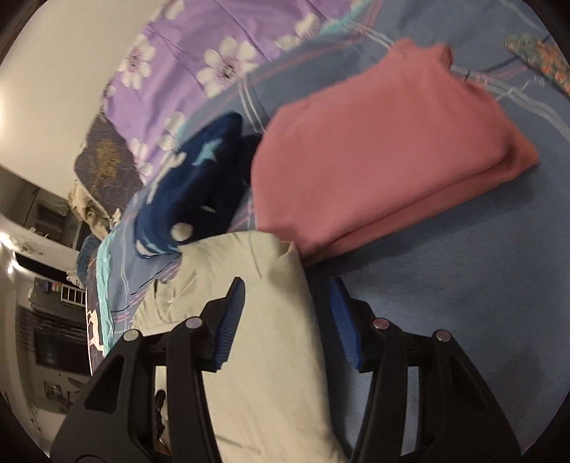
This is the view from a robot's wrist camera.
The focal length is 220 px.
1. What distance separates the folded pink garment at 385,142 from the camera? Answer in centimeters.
11.6 centimeters
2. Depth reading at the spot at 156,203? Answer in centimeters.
25.1 centimeters
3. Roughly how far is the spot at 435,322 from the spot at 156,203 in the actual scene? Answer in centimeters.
31.1 centimeters
